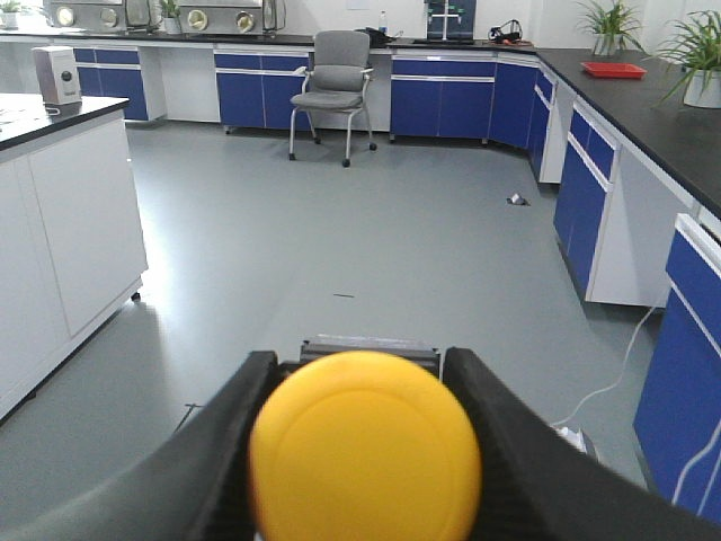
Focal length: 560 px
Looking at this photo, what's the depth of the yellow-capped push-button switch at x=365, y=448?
0.3 feet
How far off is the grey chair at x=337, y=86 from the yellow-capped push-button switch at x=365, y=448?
14.5 feet
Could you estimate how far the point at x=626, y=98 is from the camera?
7.1 feet
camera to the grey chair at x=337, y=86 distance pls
14.1 feet
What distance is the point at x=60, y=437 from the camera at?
5.1 feet
